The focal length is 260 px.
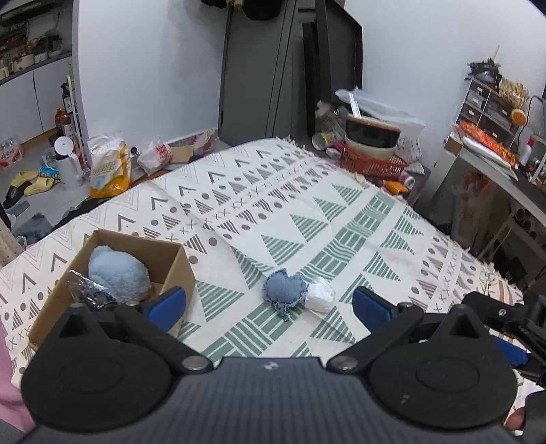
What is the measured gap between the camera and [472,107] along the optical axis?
1.759 feet

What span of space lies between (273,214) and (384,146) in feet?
1.160

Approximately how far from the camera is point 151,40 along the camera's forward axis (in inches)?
36.61

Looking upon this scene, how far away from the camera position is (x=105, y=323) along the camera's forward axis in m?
0.076

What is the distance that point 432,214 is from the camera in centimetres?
89.0

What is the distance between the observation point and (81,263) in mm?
272

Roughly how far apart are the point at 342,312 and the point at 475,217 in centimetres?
68.9

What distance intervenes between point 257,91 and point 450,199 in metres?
1.133

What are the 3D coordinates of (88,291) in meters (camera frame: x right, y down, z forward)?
(-0.221, 0.078, 0.245)

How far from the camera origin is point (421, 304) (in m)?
0.366

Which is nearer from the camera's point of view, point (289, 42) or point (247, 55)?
point (289, 42)

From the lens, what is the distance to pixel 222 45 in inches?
49.55

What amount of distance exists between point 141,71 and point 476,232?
164.9 cm

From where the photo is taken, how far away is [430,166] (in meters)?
0.848

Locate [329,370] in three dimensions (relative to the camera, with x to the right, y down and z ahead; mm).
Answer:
(16, 38, 58)

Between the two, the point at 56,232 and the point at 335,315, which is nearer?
the point at 335,315

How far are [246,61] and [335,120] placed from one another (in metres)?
0.863

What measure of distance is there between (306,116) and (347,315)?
0.669m

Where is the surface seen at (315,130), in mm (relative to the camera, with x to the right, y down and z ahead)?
(155, -328, 809)

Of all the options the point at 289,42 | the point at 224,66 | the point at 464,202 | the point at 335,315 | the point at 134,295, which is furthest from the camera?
the point at 224,66

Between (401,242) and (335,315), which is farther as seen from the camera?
(401,242)

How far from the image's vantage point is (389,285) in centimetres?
38.3

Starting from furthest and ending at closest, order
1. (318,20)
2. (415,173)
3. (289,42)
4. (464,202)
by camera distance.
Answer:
1. (289,42)
2. (415,173)
3. (464,202)
4. (318,20)
